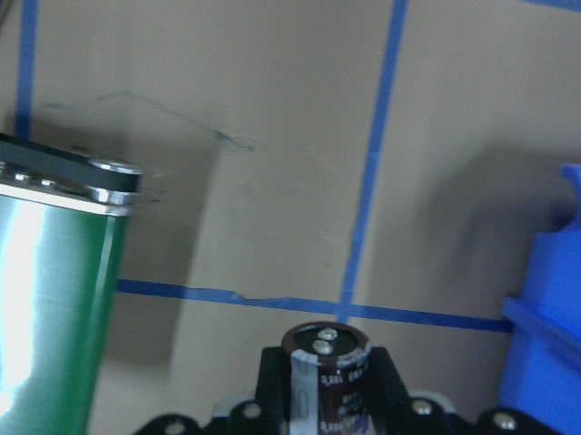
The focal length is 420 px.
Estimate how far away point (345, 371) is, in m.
0.131
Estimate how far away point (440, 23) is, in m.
0.289
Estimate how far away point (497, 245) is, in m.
0.323
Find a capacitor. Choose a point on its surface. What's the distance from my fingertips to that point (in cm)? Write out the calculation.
Where the fingertips would meet: pixel (324, 372), depth ≈ 16.0 cm
Capacitor: pixel (328, 352), depth ≈ 13.8 cm
Ahead = object depth - fingertip depth = 13.8 - 16.0 = -2.2 cm
Right of the fingertips ≈ 0.0 cm
Down from the fingertips ≈ -1.5 cm
Total distance = √(ahead² + right² + down²) = √((-2.2)² + 0.0² + (-1.5)²) = 2.7 cm
